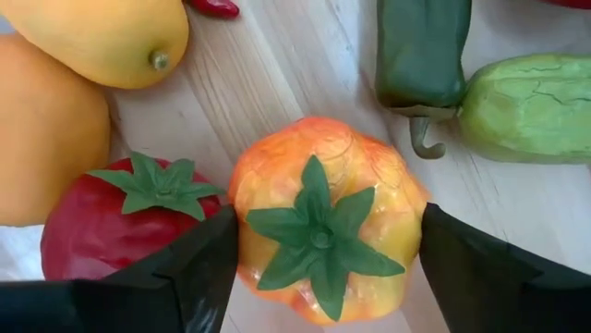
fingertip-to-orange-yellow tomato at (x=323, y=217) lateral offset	4 mm to the left.
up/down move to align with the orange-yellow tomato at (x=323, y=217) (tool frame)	10 mm up.
